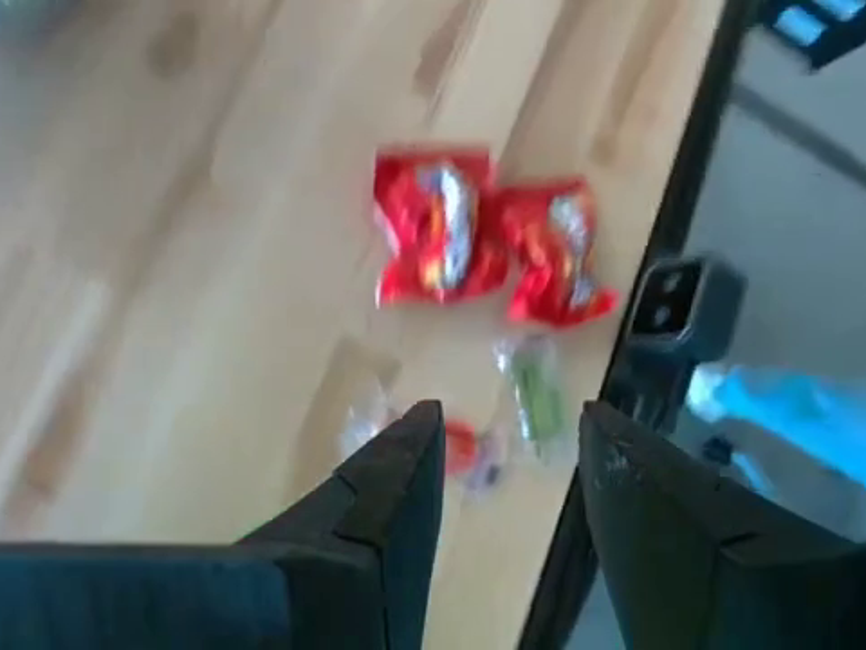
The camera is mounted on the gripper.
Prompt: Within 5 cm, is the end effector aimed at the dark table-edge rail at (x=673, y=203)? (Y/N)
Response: N

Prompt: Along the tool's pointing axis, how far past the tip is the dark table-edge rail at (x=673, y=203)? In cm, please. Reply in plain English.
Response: It's 23.9 cm.

